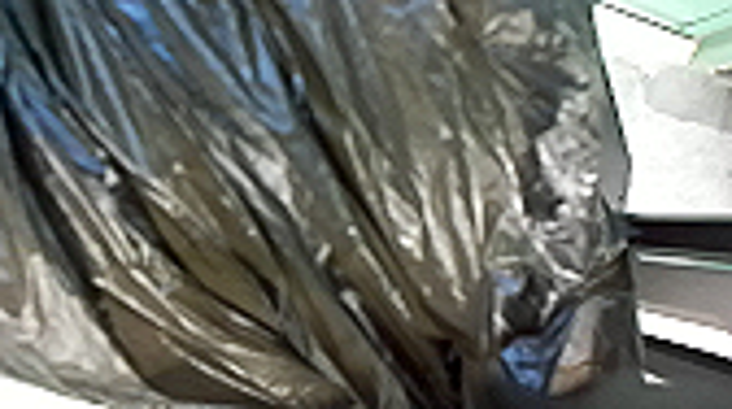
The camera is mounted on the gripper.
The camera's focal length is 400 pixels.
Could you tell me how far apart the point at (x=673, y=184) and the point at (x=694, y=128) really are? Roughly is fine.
about 26 centimetres
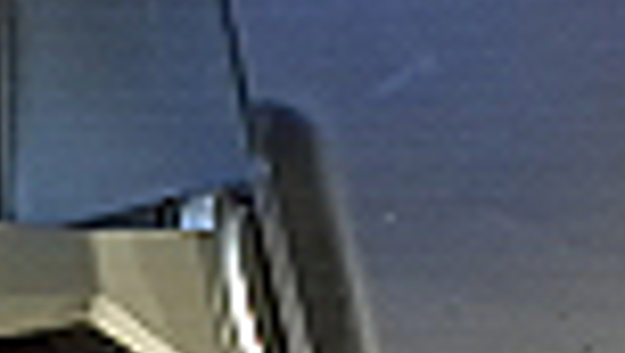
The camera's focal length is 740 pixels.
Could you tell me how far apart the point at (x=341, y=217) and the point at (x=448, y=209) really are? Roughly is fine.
about 5 centimetres
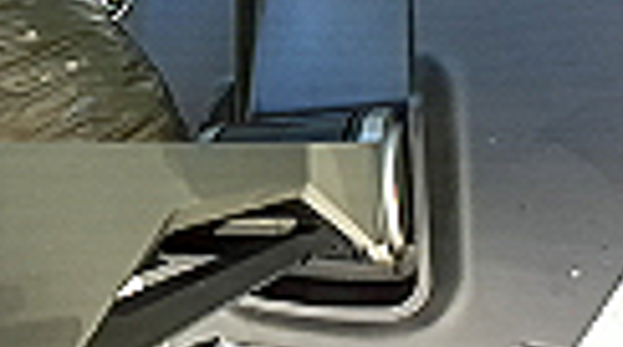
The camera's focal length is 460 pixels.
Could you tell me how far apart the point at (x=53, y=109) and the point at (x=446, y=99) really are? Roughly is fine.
about 28 centimetres
